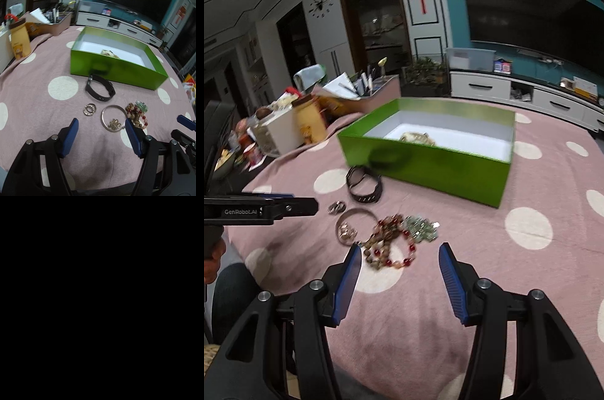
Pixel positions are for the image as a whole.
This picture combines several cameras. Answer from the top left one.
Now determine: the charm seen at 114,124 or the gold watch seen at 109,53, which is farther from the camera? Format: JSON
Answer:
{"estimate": "gold watch"}
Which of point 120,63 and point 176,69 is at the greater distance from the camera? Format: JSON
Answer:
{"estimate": "point 176,69"}
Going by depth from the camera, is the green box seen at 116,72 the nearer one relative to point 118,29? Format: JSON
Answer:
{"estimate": true}
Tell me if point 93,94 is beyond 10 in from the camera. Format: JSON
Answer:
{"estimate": false}
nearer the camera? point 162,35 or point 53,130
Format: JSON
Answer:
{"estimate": "point 53,130"}
